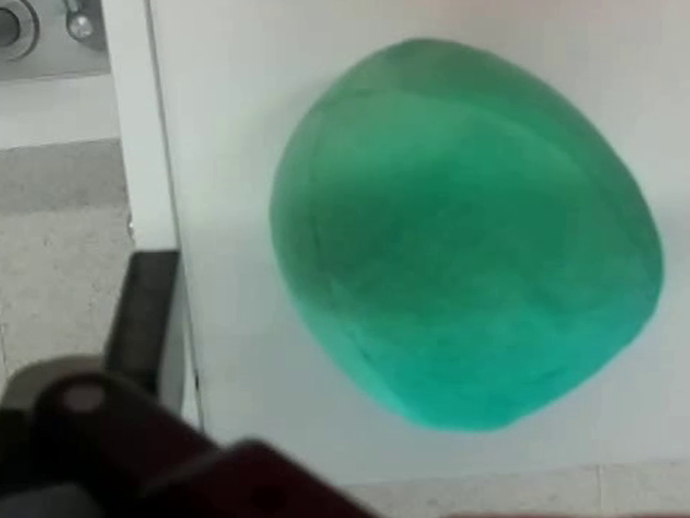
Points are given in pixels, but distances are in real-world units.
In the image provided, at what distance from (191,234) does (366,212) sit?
0.066 metres

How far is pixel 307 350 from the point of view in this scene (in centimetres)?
22.7

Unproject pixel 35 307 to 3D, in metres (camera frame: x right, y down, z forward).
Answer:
(-0.315, 0.049, 1.078)

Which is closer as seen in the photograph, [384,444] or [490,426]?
[490,426]

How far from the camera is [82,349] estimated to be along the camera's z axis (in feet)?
3.585

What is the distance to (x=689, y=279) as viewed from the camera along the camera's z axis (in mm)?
223

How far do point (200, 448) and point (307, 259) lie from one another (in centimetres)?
6.8

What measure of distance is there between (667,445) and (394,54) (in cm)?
11.1

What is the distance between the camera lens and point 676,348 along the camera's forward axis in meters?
0.228

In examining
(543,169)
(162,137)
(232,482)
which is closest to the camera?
(232,482)

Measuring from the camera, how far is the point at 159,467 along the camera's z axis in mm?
100

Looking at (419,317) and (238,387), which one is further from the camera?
(238,387)

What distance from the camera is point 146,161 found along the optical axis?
0.708ft

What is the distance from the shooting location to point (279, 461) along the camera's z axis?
0.320 ft

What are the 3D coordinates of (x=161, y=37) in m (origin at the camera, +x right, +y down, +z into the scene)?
(-0.037, -0.044, 0.210)

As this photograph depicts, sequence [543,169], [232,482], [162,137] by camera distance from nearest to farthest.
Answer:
[232,482]
[543,169]
[162,137]

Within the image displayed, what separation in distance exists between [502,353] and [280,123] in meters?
0.071

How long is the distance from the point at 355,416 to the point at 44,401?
4.94 inches

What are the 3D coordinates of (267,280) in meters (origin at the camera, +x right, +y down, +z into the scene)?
(-0.016, 0.004, 0.223)

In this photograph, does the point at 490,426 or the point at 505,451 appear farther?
the point at 505,451

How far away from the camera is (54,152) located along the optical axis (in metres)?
1.032

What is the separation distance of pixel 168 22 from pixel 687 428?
5.41 inches

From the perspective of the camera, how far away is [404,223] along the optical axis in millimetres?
164
